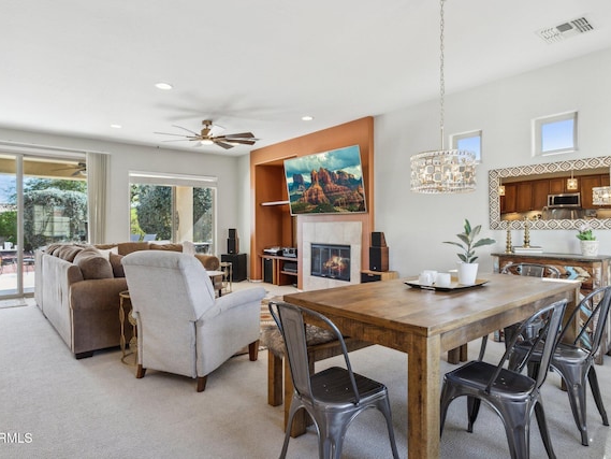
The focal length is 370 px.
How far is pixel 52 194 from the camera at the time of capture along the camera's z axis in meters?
6.31

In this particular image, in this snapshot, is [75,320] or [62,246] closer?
[75,320]

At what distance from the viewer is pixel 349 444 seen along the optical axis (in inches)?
79.0

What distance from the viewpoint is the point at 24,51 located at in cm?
323

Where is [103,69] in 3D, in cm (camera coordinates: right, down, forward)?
(-198, -157, 363)

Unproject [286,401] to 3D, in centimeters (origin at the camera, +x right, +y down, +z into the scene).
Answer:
(-11, 97, 211)

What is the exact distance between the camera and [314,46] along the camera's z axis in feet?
10.7

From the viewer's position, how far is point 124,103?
4.67 m

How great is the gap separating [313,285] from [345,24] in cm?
434

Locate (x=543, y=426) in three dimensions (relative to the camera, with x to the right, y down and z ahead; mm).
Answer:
(1136, 937, 1803)

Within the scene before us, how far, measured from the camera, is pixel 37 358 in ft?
10.7

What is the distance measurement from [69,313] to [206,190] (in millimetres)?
4883

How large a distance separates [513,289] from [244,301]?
6.22ft

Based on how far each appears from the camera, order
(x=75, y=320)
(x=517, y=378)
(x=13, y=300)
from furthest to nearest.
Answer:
(x=13, y=300), (x=75, y=320), (x=517, y=378)

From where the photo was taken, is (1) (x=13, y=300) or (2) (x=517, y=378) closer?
(2) (x=517, y=378)

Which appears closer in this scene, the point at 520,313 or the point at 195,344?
the point at 520,313

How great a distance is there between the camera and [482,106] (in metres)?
4.26

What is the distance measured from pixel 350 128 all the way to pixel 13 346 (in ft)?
16.0

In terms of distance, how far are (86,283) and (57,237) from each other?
382 centimetres

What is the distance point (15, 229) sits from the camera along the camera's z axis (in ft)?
19.6

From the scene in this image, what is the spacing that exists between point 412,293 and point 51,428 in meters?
2.24

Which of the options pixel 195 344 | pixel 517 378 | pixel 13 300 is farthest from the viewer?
pixel 13 300

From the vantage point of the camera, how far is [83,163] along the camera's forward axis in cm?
654
